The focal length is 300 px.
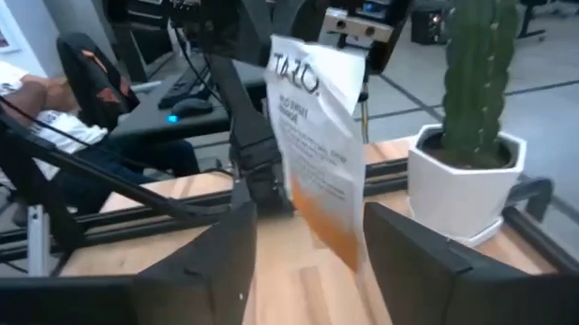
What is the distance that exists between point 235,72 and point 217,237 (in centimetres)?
47.6

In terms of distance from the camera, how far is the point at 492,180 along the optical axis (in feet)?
1.18

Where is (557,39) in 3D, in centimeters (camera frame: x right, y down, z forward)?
(344.5, -157.4, 391.4)

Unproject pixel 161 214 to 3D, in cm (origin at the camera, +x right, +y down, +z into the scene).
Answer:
(-24.6, 9.9, 57.7)

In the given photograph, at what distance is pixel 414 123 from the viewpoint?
8.578 ft

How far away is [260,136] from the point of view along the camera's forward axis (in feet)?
1.60

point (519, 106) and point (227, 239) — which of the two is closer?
point (227, 239)

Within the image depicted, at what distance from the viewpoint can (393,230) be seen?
83mm

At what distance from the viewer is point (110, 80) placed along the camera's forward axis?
1.74 meters

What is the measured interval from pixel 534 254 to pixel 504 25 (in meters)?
0.30

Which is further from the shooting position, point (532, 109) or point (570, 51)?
point (570, 51)

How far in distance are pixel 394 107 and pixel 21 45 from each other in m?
5.14

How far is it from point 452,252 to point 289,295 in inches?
14.89

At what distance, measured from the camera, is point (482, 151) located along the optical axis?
380mm

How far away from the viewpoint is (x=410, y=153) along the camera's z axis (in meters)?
0.42

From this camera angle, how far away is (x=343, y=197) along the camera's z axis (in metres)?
0.13

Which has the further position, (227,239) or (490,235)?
(490,235)

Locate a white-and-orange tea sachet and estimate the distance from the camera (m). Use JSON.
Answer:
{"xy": [316, 133], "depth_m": 0.121}
